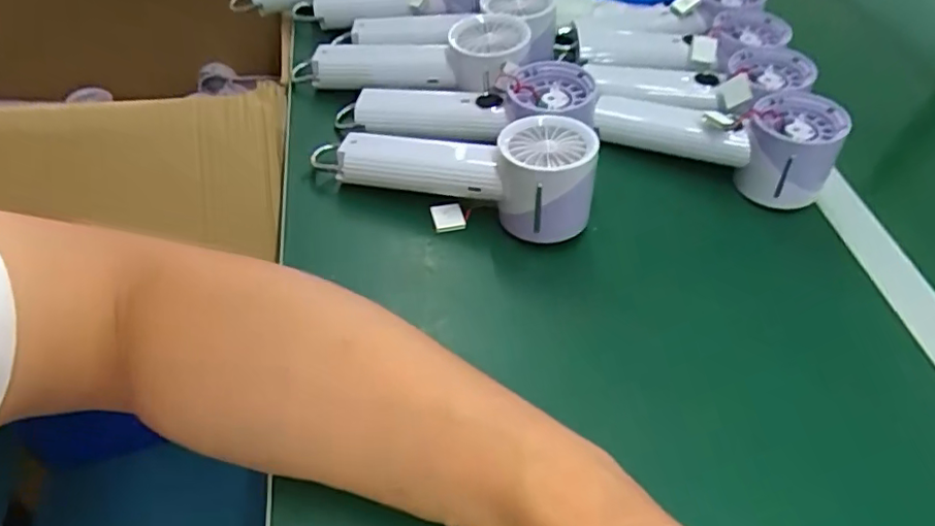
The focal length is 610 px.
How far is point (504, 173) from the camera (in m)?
0.39
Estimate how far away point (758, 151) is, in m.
0.42
